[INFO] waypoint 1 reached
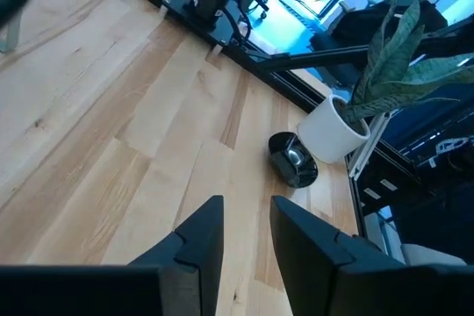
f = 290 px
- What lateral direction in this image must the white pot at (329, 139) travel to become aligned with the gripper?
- Left.
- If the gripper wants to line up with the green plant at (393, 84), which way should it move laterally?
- Right.
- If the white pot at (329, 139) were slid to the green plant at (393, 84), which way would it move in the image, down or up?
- Up.
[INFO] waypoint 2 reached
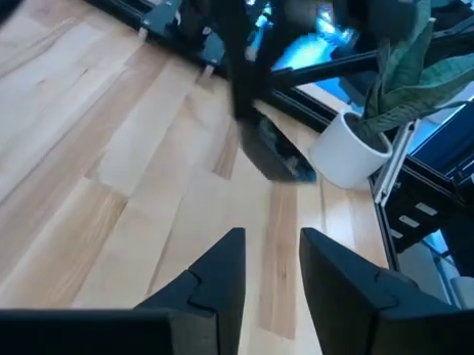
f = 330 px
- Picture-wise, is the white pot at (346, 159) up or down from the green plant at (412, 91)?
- Down.
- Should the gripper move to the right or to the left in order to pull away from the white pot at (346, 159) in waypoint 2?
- Left.
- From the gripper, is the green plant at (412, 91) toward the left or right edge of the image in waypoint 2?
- Right.
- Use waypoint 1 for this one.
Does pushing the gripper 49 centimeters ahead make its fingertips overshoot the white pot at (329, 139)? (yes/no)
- Yes.
